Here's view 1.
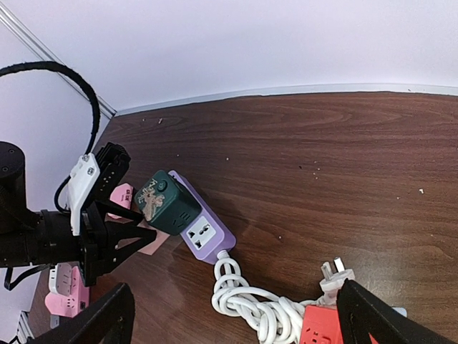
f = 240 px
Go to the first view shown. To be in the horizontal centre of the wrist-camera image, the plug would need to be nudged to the left.
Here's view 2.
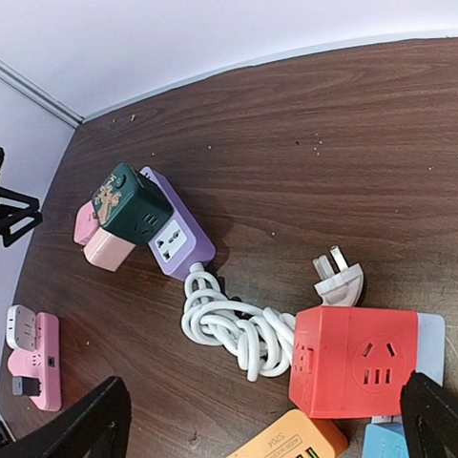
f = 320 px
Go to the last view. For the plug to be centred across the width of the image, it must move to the left.
